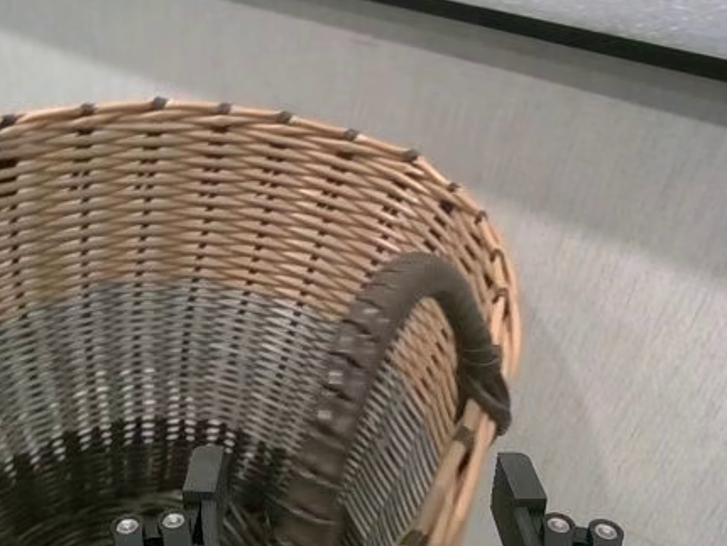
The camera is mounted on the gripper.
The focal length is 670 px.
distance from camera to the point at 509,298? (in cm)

29.7 cm

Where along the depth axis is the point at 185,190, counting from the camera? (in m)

0.407 m

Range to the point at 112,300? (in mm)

423 mm

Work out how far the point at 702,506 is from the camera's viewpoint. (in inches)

20.2 in

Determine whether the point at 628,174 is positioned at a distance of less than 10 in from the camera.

no

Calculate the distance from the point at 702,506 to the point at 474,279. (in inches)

12.3 in

